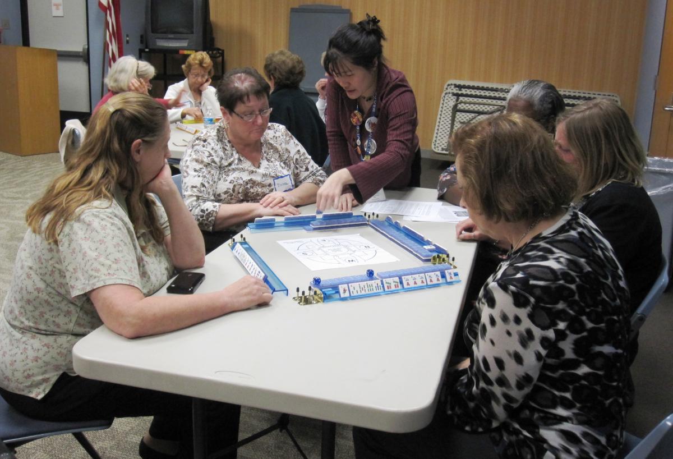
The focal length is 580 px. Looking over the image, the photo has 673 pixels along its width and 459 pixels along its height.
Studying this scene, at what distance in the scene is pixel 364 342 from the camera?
1.17m

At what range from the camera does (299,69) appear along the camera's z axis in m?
3.55

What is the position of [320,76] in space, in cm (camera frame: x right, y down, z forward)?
(-19, -179, 674)

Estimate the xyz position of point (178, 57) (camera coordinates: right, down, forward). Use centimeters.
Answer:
(-200, -218, 731)

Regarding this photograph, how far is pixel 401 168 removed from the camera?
7.69ft

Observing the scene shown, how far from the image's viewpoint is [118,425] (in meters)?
2.06

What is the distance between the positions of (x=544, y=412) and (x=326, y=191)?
1.15 metres

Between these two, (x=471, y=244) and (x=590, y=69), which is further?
(x=590, y=69)

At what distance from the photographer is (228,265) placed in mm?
1568

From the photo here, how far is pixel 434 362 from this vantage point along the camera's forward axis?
1.09 metres

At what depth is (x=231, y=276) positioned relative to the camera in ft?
4.90

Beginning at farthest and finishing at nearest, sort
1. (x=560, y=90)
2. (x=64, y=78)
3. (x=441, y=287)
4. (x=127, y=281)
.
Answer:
(x=64, y=78), (x=560, y=90), (x=441, y=287), (x=127, y=281)

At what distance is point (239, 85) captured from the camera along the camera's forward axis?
2.19 metres

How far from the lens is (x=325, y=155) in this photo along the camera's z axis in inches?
147

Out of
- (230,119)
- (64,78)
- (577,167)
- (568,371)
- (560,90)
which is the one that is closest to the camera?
(568,371)

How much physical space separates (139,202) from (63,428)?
1.80 ft

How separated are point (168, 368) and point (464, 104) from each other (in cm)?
602

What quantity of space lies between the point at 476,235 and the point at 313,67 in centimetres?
527

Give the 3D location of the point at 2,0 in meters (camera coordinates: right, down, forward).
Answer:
(-4.09, -2.81, 7.07)

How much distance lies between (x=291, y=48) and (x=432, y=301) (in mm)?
6026

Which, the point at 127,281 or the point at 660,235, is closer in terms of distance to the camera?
the point at 127,281

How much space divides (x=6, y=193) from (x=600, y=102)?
16.3ft

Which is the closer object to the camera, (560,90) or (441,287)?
(441,287)
